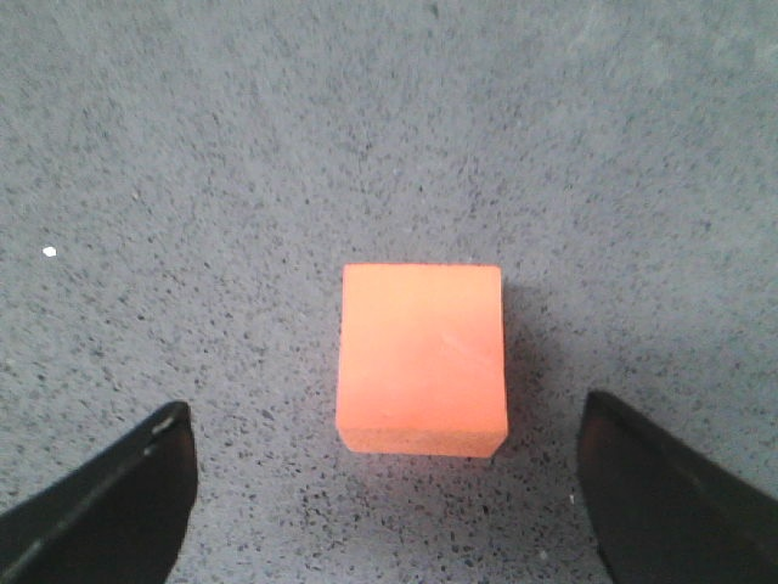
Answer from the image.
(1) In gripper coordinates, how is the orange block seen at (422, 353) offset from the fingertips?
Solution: Right: 10 millimetres / down: 28 millimetres / forward: 91 millimetres
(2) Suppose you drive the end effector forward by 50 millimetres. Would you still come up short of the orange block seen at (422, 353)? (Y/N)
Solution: Y
